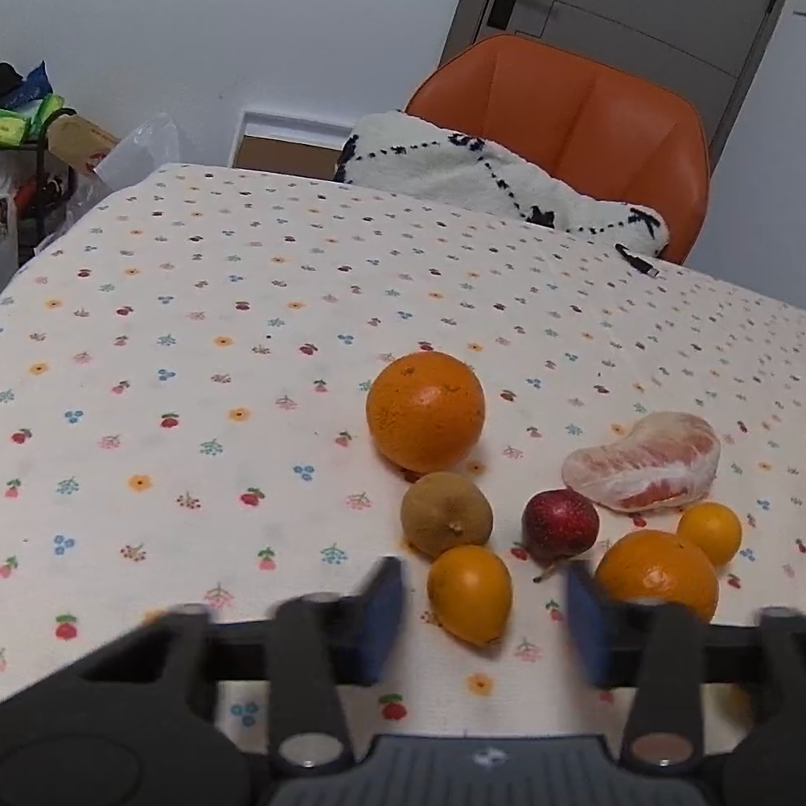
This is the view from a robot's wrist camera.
> The small orange at (x=470, y=594): how wide? In cm, please. Roughly is fine. Reply in plain English.
The span of the small orange at (x=470, y=594) from edge to edge is 2 centimetres.
